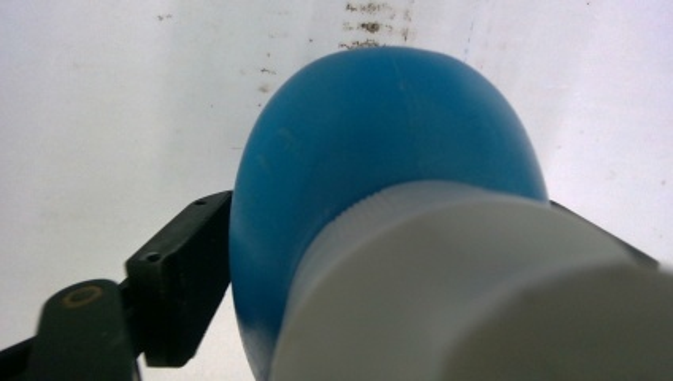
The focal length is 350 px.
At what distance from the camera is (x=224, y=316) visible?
0.223m

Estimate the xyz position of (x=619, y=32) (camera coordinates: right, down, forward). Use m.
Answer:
(0.174, -0.097, 0.210)

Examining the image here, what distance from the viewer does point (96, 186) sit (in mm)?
205

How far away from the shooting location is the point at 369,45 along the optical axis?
0.666ft

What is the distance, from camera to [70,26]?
7.54 inches

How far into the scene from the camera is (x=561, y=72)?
0.695 feet

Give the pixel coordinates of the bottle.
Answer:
(381,159)

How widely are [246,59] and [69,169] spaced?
0.124m

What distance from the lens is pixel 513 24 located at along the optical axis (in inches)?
8.10

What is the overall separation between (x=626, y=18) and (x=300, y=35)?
0.198m

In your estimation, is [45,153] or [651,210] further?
[651,210]

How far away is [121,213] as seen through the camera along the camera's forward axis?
20.8 cm

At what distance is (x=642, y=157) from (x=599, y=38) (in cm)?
8.2

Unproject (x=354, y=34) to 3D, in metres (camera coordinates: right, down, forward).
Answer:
(0.011, -0.091, 0.202)

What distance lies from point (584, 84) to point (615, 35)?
1.31 inches

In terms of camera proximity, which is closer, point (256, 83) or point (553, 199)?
point (256, 83)

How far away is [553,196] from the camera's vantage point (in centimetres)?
22.3
